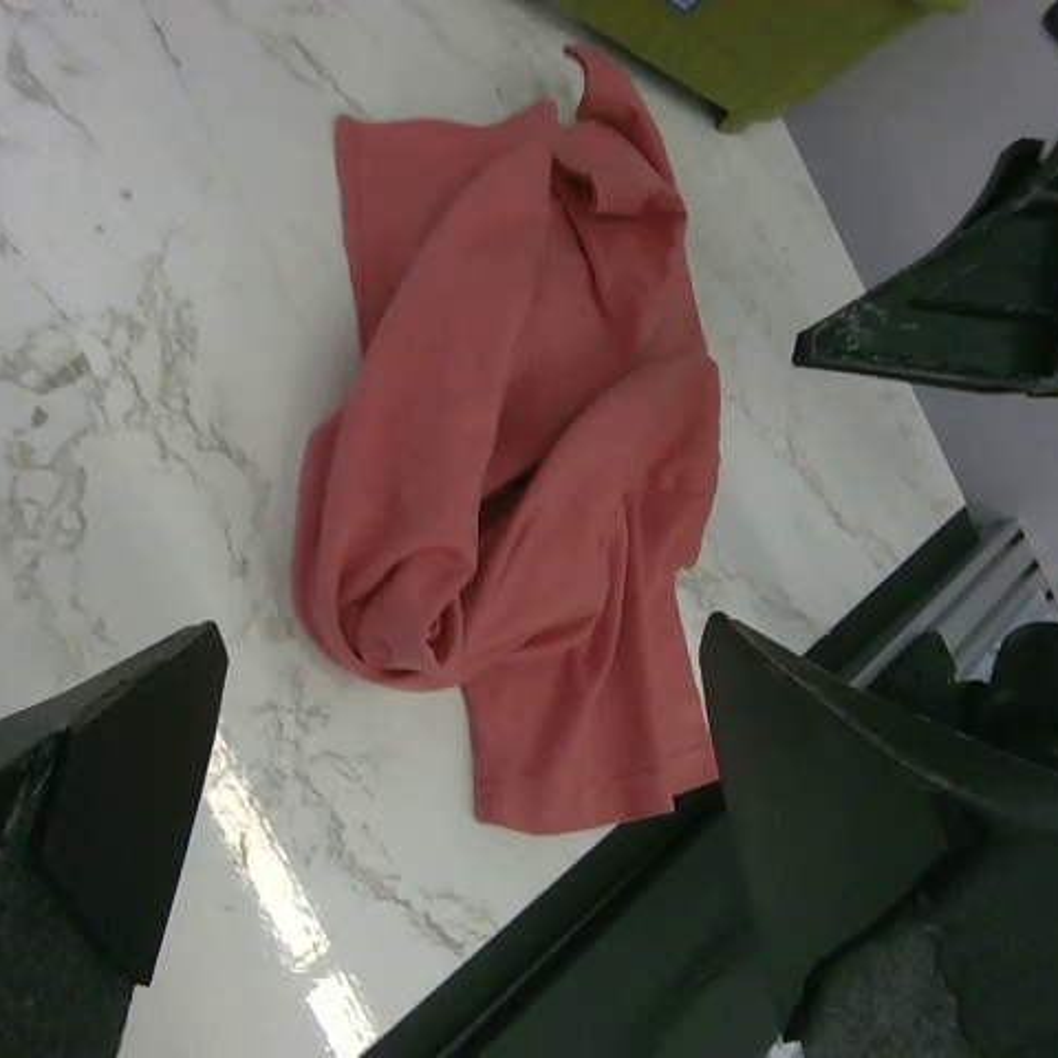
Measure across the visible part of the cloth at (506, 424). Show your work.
True size ≈ 37.5 cm
Endpoints: (504, 825), (509, 119)
Size in pixels = sqrt((509 - 504)^2 + (825 - 119)^2) = 706 px
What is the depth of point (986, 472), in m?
0.763
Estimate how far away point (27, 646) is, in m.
0.314
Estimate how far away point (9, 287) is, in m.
0.341
